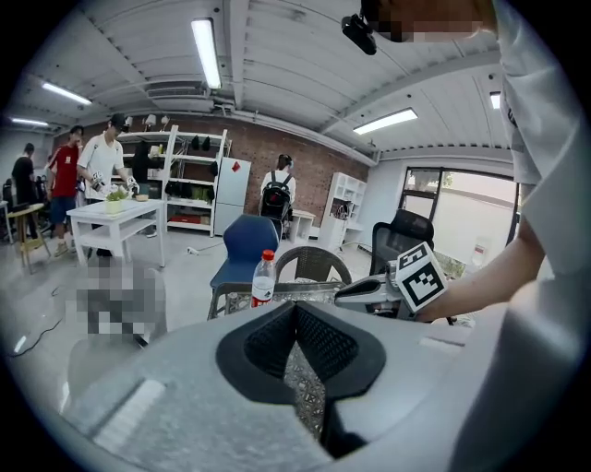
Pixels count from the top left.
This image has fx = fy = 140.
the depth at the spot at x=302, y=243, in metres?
Somewhere near 3.263 metres.
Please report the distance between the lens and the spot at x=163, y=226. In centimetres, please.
About 212.5 centimetres.
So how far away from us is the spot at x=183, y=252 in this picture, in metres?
About 1.751 metres from the camera.
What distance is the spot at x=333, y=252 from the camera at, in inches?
131.8 inches, roughly.
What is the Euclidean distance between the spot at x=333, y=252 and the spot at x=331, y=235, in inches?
Roughly 16.4 inches in a straight line.
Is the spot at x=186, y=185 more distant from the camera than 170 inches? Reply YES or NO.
NO
